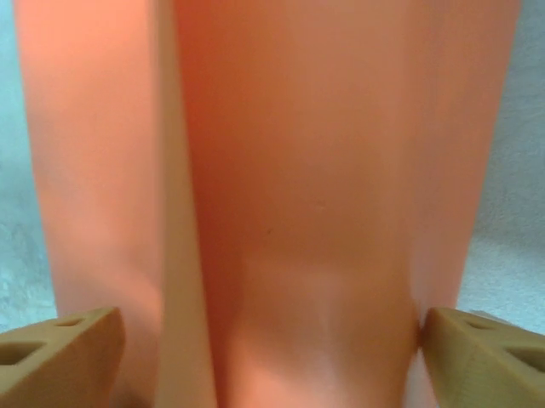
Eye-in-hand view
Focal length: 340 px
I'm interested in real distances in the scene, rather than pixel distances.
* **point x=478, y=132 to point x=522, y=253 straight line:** 4.4 centimetres.
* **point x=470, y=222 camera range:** 11.4 centimetres.
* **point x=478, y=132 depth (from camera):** 10.4 centimetres.
